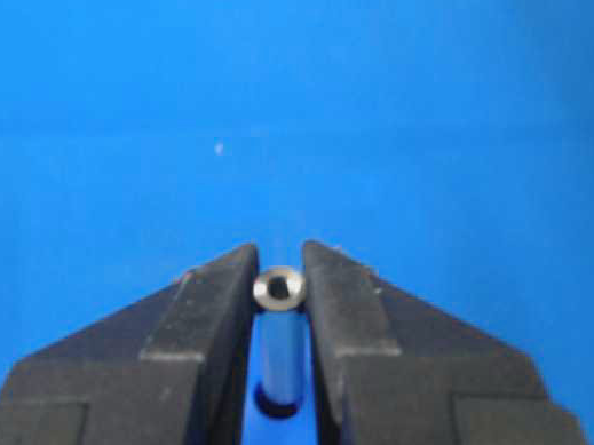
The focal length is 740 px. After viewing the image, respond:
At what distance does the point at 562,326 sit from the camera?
0.915 feet

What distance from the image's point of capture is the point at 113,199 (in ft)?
0.986

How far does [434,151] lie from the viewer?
12.87 inches

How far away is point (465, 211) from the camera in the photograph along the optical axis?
0.308 m

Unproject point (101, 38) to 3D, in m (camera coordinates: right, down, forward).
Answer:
(-0.094, -0.089, 0.358)

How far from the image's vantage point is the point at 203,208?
30.0 centimetres

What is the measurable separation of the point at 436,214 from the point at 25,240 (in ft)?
0.537

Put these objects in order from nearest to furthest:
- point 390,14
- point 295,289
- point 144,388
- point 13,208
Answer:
point 144,388 → point 295,289 → point 13,208 → point 390,14

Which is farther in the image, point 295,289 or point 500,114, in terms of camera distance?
point 500,114

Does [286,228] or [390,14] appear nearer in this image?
[286,228]

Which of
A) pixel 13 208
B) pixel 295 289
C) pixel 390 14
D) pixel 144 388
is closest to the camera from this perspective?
pixel 144 388

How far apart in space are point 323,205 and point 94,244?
3.64 inches

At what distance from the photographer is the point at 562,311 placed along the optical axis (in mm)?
283

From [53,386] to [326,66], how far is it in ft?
0.964

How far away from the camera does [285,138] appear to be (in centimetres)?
32.6

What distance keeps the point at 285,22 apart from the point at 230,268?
26.3cm

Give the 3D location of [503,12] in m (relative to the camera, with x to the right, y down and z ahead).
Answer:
(0.106, -0.108, 0.386)

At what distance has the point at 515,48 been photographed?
14.58 inches

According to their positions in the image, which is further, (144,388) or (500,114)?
(500,114)

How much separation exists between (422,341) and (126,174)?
236 mm

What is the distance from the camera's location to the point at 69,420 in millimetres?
73

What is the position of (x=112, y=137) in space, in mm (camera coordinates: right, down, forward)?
(-79, -37, 320)

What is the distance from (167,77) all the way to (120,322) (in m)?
0.261
